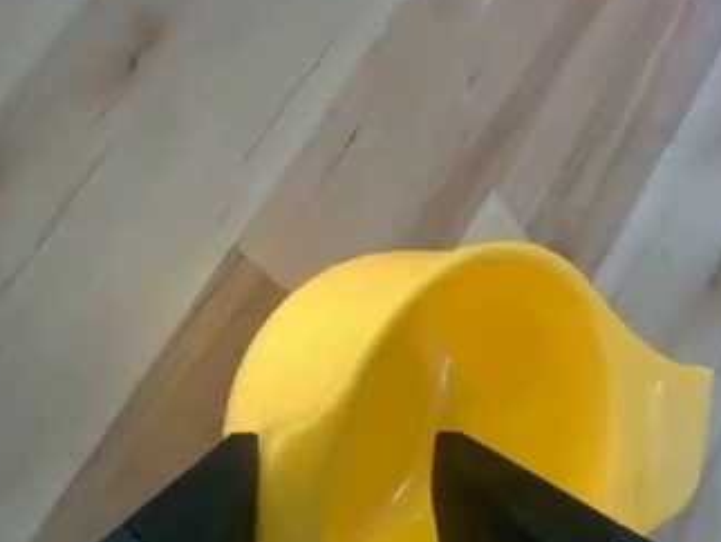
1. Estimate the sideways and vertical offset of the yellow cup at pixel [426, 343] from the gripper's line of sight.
Approximately 1.6 centimeters right and 0.8 centimeters up.
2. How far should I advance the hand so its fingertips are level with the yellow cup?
3.2 centimeters.
